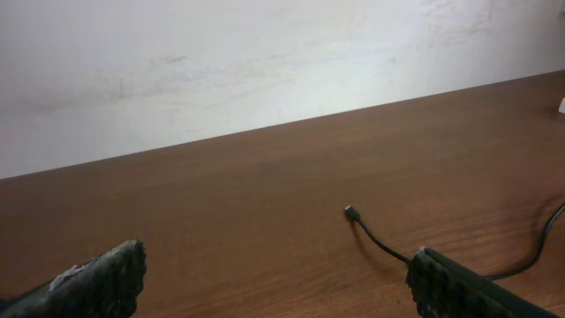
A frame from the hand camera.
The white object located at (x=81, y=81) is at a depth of 20.4 inches.
